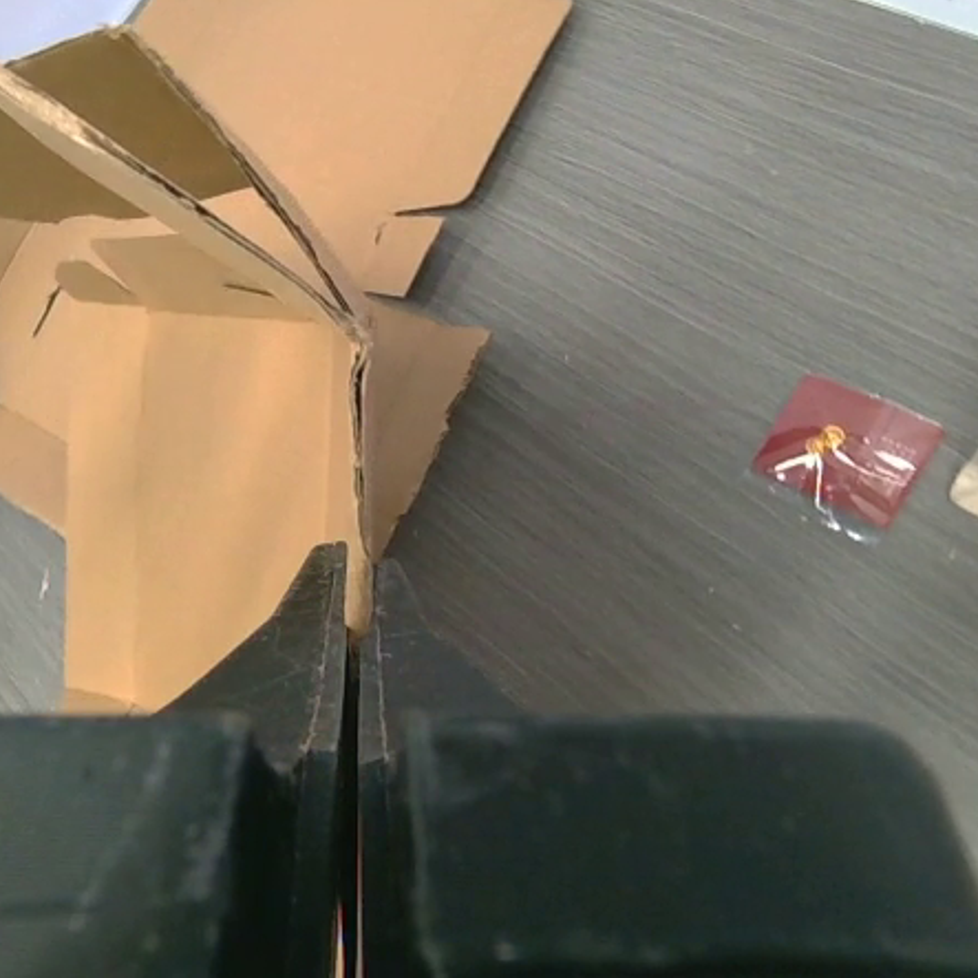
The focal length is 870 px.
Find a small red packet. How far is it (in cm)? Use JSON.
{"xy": [846, 449], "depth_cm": 43.1}
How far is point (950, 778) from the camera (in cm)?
38.1
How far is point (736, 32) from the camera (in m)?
0.516
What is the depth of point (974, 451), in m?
0.410
